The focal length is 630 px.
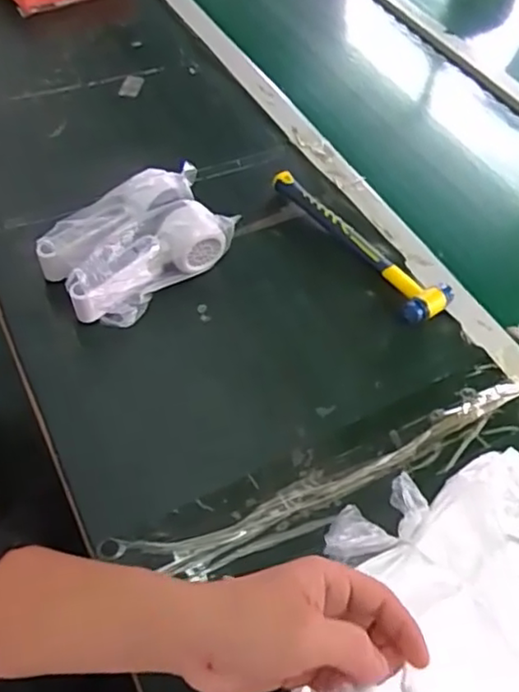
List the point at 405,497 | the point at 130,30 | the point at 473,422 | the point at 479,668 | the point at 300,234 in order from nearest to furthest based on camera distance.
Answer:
the point at 479,668, the point at 405,497, the point at 473,422, the point at 300,234, the point at 130,30

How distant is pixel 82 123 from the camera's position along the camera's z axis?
802 millimetres

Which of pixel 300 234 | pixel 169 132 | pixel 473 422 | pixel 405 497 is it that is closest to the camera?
pixel 405 497

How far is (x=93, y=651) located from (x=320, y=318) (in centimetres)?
37.5

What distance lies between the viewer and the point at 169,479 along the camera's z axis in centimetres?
51.5

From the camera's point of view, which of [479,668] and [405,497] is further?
[405,497]

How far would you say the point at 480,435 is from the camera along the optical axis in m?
0.551

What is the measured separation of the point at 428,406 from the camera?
580 millimetres

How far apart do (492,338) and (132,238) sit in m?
0.372

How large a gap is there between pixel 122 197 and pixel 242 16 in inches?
32.32

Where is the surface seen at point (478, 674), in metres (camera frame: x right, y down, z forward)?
(0.135, 0.203, 0.396)

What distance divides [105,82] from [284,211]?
341 millimetres

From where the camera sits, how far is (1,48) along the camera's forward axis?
88.9 centimetres

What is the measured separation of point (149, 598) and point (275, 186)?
510 mm

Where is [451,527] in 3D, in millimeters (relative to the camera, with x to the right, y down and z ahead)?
(132, 126, 439)

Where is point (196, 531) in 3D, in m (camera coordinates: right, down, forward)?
(-0.049, 0.145, 0.492)

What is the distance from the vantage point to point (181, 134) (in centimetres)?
80.0

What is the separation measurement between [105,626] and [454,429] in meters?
0.343

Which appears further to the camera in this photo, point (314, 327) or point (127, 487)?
point (314, 327)

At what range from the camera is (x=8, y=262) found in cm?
64.4

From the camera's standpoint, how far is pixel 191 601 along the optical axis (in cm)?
34.0

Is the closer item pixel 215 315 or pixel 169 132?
pixel 215 315

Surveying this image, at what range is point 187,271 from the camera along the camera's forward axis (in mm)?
636
